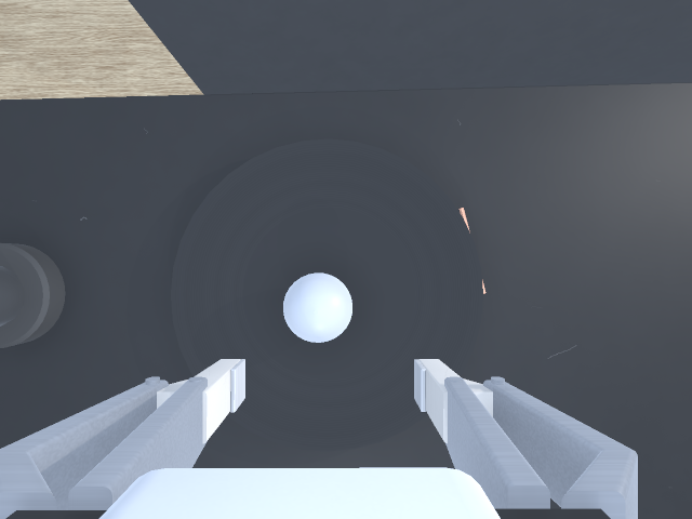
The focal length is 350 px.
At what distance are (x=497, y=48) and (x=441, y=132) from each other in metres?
0.740

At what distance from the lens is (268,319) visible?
1.035 ft

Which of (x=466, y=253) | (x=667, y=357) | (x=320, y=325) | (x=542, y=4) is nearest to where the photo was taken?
(x=320, y=325)

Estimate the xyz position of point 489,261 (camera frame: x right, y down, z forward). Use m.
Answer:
(0.133, 0.002, 0.324)

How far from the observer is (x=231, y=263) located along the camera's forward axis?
31.1cm

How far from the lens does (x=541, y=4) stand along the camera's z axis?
0.725 metres

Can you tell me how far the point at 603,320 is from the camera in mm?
326

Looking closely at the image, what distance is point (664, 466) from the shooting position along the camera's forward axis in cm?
32.7

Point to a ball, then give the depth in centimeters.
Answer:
[318,307], 26.0 centimeters

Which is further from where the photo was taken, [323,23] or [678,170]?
[323,23]

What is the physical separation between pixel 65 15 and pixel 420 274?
1651 mm

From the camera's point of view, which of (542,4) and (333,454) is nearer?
(333,454)

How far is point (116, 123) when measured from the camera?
31.8 centimetres

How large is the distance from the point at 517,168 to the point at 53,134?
42.4 centimetres

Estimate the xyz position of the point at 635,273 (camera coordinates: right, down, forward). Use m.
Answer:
(0.270, 0.013, 0.327)

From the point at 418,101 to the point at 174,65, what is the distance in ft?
4.147

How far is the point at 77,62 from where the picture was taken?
123.6cm

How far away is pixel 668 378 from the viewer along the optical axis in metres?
0.328
